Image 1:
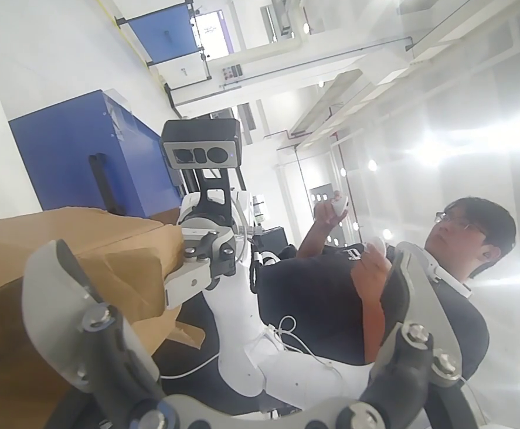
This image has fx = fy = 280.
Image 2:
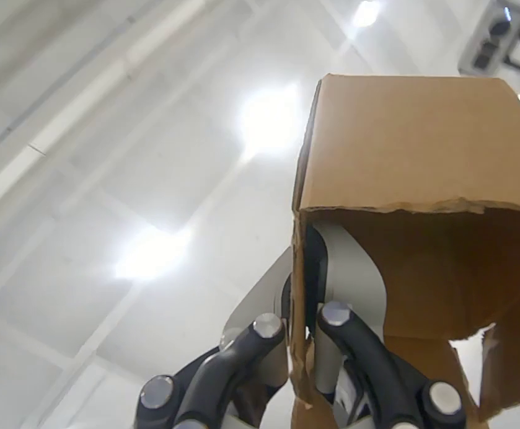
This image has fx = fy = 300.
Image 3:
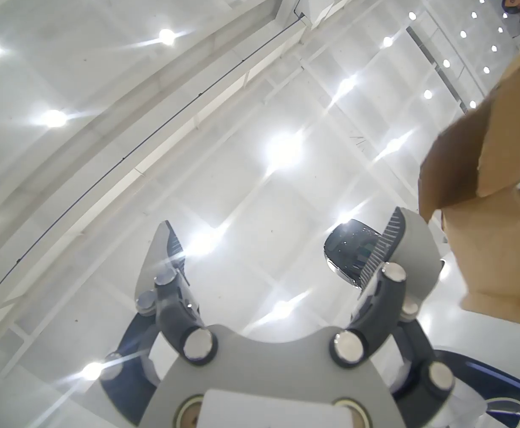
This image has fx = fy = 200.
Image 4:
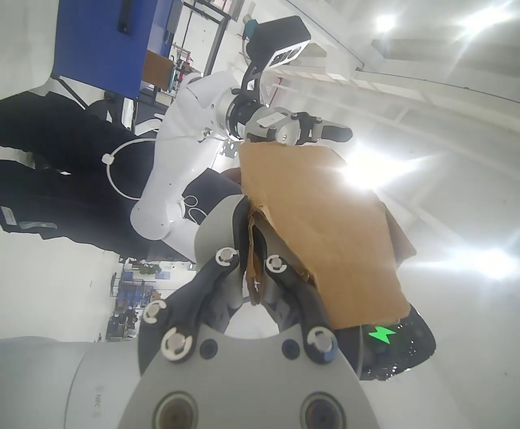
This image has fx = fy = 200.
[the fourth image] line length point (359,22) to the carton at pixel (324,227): 693 centimetres
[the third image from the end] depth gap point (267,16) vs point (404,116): 371 centimetres
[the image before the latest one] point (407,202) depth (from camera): 396 centimetres
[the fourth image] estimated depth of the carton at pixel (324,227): 10 centimetres
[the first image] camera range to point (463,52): 477 centimetres
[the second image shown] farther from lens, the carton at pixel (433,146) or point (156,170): Point (156,170)
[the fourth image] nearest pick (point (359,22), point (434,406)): Point (434,406)
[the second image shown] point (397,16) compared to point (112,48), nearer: Point (112,48)
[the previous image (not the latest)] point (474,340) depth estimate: 27 centimetres
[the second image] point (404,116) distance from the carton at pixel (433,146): 2 centimetres
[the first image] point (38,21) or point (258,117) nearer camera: Point (38,21)
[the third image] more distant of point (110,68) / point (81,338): Point (81,338)
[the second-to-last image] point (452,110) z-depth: 400 centimetres
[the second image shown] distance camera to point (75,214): 375 centimetres
